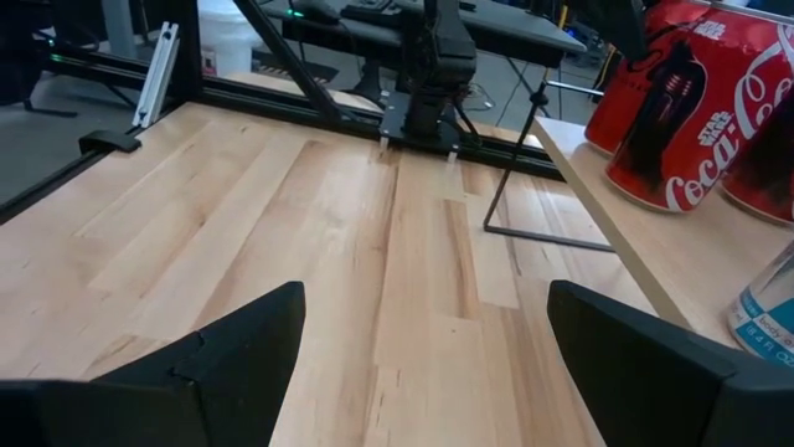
| left or right from the fingertips to the blue-and-white can at x=772, y=304 | right |
| wrist image vertical delta from the gripper axis to the blue-and-white can at x=772, y=304 | down 36 millimetres |
